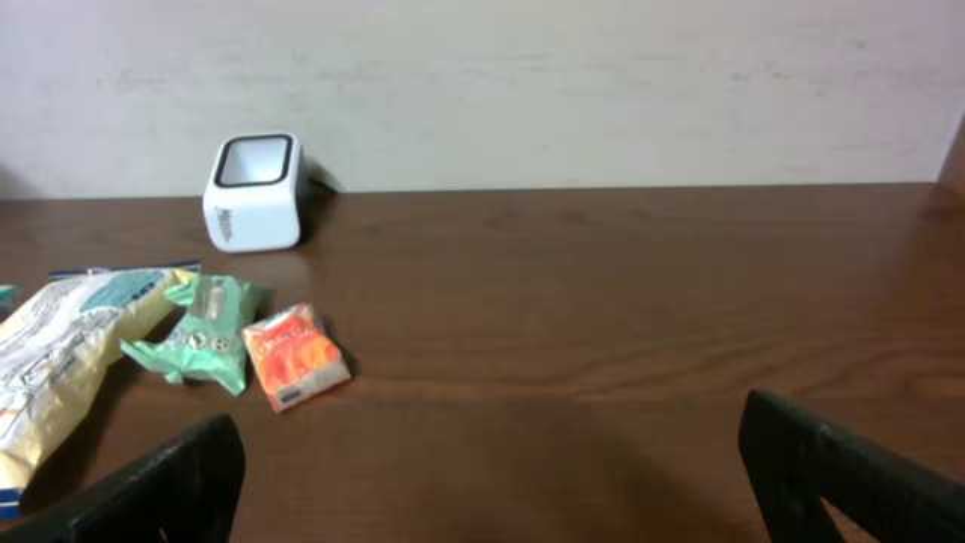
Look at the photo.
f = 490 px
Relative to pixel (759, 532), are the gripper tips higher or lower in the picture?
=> higher
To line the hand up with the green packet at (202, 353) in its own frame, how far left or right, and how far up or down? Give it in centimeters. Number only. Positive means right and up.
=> [-18.5, -11.5]
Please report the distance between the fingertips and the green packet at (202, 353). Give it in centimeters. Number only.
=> 29.5
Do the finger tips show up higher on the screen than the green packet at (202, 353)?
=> no
